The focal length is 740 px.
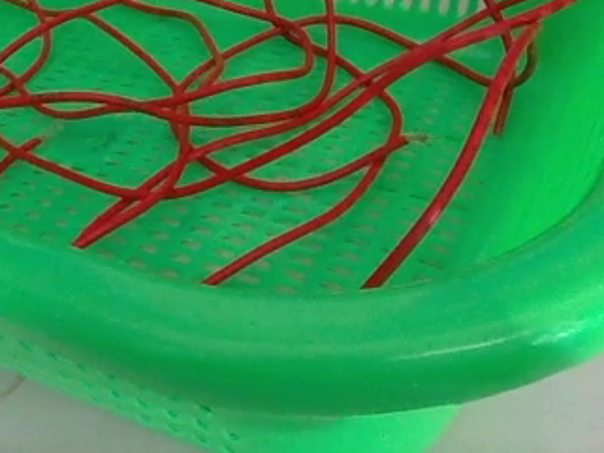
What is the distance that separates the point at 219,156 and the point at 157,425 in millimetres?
114

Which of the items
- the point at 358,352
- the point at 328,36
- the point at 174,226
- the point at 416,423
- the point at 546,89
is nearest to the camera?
the point at 358,352

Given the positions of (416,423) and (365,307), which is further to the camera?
(416,423)

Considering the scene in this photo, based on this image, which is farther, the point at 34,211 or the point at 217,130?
the point at 217,130

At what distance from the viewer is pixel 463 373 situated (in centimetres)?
8.6

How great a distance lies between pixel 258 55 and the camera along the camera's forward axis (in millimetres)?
308

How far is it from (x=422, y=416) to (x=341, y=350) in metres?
0.068

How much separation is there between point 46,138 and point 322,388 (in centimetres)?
22.1

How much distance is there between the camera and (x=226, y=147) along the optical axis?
0.260 meters

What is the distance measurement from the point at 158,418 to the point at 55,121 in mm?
157

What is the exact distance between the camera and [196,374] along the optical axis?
0.281ft

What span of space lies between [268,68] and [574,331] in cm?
23.1

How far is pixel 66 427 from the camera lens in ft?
0.608

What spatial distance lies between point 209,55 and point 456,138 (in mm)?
110

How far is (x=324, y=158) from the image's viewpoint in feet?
0.848

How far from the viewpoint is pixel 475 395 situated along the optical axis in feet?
0.293

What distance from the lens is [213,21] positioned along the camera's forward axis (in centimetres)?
32.9

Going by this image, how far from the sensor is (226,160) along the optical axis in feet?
0.853

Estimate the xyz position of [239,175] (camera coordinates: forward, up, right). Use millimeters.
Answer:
(251, 17, -21)

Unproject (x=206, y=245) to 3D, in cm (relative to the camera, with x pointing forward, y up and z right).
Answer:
(23.0, -0.6, -3.0)

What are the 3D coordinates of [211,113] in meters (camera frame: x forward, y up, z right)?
(0.281, 0.042, -0.034)

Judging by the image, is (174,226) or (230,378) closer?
(230,378)

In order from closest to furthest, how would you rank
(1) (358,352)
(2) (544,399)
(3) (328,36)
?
(1) (358,352) < (2) (544,399) < (3) (328,36)
